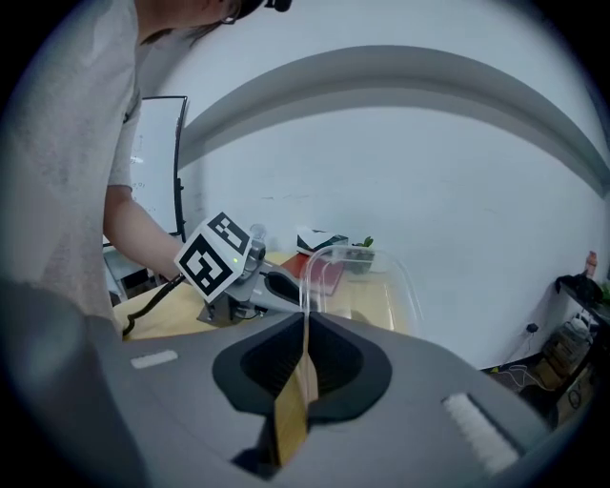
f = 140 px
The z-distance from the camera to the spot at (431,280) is 42.4 centimeters.
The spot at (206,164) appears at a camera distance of 74.2 centimeters.
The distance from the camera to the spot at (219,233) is 13.7 centimeters.
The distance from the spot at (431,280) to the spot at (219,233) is 64.0 centimeters.
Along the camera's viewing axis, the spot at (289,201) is 57.8 centimeters out.
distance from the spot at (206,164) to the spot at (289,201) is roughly 67.3 centimeters
